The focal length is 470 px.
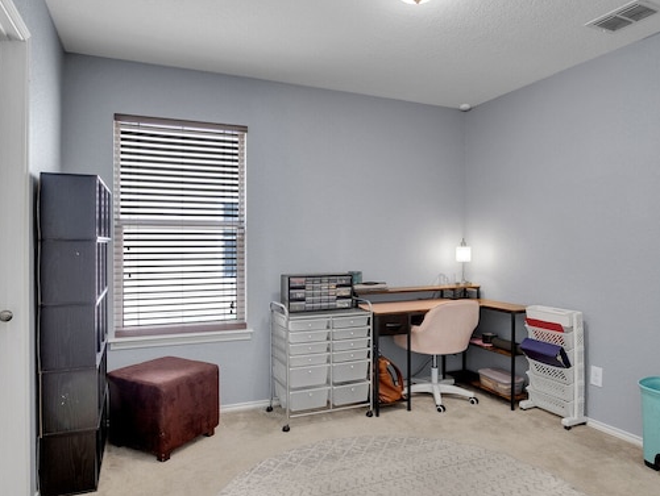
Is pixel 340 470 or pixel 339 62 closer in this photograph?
pixel 340 470

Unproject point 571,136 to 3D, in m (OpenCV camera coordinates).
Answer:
(1.80, -0.84, 3.53)

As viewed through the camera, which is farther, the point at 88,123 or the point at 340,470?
the point at 88,123

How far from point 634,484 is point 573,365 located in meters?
0.94

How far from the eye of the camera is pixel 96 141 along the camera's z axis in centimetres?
332

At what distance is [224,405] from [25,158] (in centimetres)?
230

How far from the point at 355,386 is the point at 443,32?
2.51 metres

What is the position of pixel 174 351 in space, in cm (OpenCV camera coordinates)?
(-114, 77, 348)

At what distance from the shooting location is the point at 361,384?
357 centimetres

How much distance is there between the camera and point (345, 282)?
145 inches

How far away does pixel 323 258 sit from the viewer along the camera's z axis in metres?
4.00

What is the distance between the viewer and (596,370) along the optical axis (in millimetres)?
3325

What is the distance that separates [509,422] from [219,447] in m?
2.03

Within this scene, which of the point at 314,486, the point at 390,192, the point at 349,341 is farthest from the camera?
the point at 390,192

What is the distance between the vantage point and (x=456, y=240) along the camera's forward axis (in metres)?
4.57

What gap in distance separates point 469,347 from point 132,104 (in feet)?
11.6

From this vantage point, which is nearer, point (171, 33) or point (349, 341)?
point (171, 33)

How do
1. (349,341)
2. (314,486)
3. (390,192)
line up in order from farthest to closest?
1. (390,192)
2. (349,341)
3. (314,486)

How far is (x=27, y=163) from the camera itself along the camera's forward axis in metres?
2.10

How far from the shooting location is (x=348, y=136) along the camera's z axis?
409cm

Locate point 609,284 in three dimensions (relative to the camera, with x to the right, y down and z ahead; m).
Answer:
(1.92, 0.25, 3.24)

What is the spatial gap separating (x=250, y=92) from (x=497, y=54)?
72.7 inches

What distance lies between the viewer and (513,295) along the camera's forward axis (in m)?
4.06
